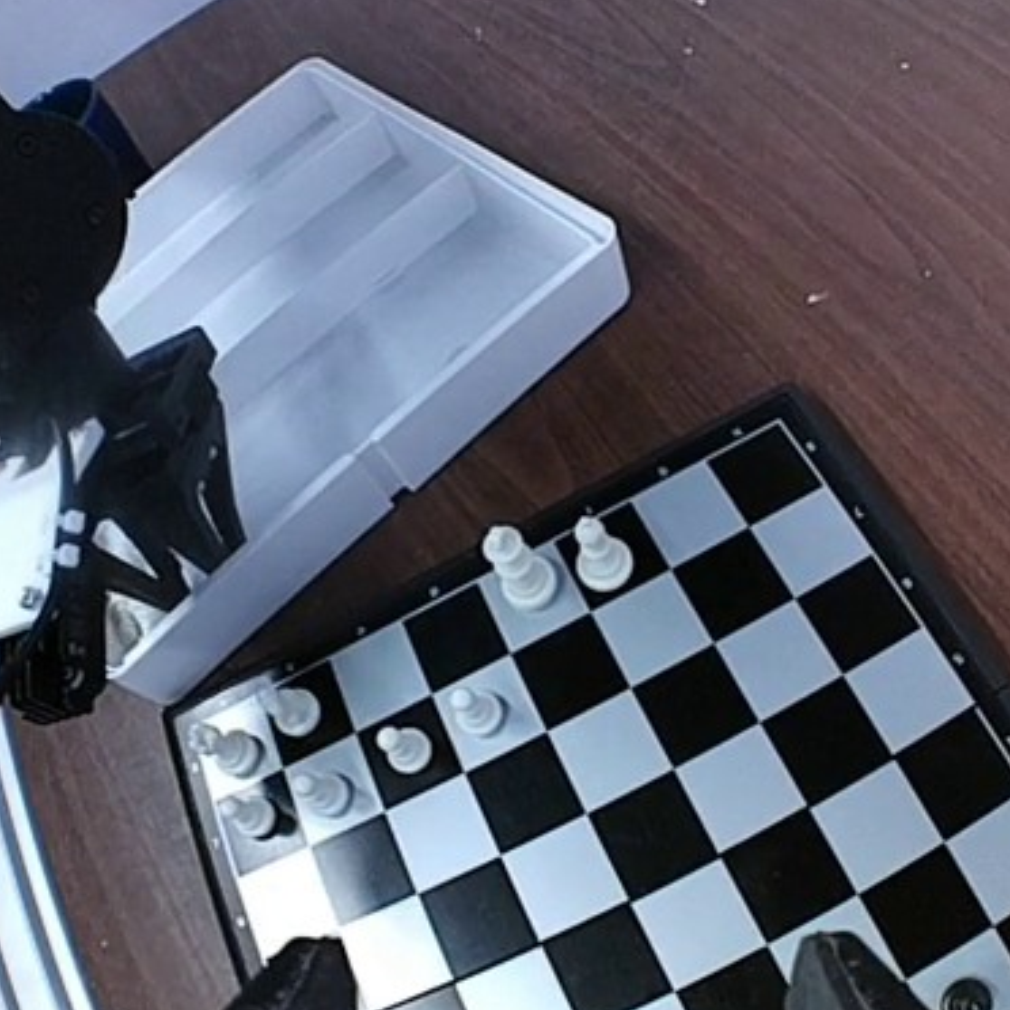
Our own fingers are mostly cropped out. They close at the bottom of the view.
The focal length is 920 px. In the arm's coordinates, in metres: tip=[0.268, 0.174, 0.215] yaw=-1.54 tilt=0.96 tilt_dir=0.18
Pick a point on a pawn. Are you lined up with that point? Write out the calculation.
Pawn: pixel (408, 747)
Where the gripper would land if lowered vertically: (699, 985)
Error right in the picture ≈ -0.094 m
Error up in the picture ≈ 0.081 m
Picture right, in the arm's axes = (cos(yaw), sin(yaw)) = (cos(-1.54), sin(-1.54)) = (0.031, -1.000)
Picture up, in the arm's axes = (-sin(yaw), cos(yaw)) = (1.000, 0.031)
Move = error right × picture right + error up × picture up = -0.094 × (0.031, -1.000) + 0.081 × (1.000, 0.031) = (0.078, 0.097) m
Goal = tip + move = (0.268, 0.174) + (0.078, 0.097) = (0.346, 0.271) m
Distance to move = √(0.078² + 0.097²) = 0.124 m
Lined up (within 0.02 m)? 0.124 ≥ 0.02, so no
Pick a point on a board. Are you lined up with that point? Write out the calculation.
Board: pixel (769, 745)
Where the gripper would land if lowered vertically: (699, 985)
Error right in the picture ≈ 0.026 m
Error up in the picture ≈ 0.074 m
Picture right, in the arm's axes = (cos(yaw), sin(yaw)) = (cos(-1.54), sin(-1.54)) = (0.031, -1.000)
Picture up, in the arm's axes = (-sin(yaw), cos(yaw)) = (1.000, 0.031)
Move = error right × picture right + error up × picture up = 0.026 × (0.031, -1.000) + 0.074 × (1.000, 0.031) = (0.075, -0.024) m
Goal = tip + move = (0.268, 0.174) + (0.075, -0.024) = (0.343, 0.150) m
Distance to move = √(0.075² + (-0.024)²) = 0.079 m
Lined up (within 0.02 m)? 0.079 ≥ 0.02, so no
